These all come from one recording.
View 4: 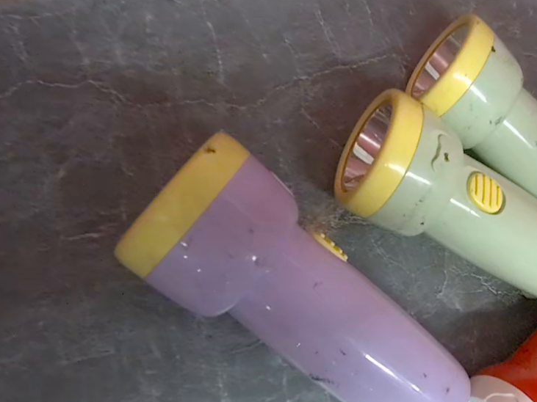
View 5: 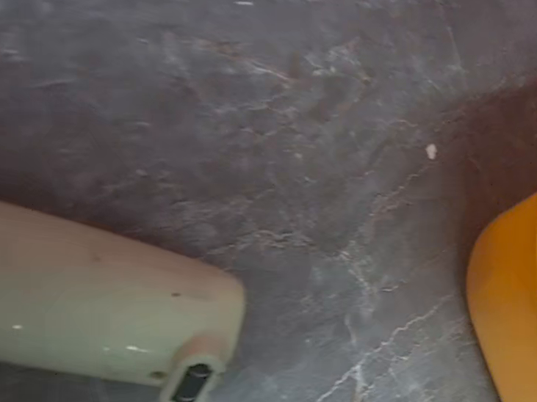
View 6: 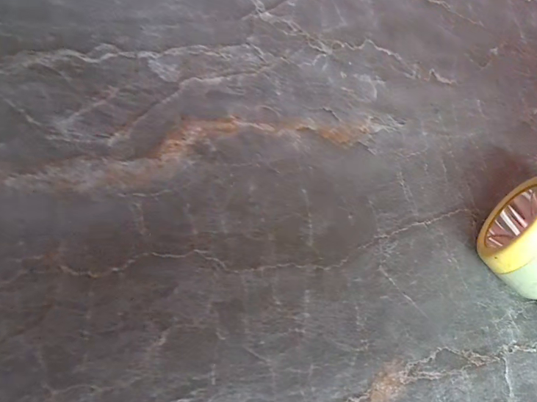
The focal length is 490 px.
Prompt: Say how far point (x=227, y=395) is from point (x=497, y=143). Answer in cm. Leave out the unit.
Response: 16.7

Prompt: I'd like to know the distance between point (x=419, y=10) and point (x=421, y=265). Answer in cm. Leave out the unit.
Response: 12.3

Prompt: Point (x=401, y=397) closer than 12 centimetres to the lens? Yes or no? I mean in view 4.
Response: No

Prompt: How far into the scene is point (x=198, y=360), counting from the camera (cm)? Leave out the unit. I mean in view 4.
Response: 17.6

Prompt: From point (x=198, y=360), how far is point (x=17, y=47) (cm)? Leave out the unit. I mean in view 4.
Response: 10.3

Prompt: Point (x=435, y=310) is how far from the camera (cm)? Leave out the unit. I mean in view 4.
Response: 20.2

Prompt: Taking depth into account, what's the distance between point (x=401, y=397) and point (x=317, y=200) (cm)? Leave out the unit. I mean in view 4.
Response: 7.9

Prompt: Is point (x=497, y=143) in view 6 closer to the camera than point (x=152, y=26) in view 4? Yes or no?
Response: No

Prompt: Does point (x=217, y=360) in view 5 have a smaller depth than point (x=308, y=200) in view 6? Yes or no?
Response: Yes

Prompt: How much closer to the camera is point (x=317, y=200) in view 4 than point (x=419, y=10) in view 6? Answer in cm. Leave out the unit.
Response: 4.7

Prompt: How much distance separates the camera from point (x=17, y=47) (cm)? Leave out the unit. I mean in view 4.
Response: 18.6

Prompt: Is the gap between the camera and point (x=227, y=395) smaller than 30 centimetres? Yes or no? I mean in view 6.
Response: Yes

